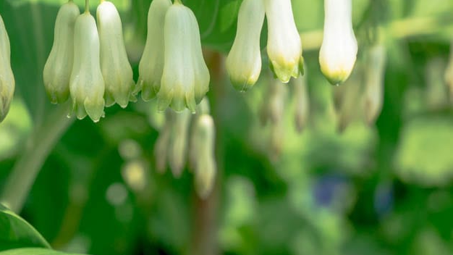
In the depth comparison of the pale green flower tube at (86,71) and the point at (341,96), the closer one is the pale green flower tube at (86,71).
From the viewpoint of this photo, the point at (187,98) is 18.6 centimetres away.
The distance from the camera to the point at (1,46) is 19.2 centimetres.
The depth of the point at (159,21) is 19.5 centimetres.
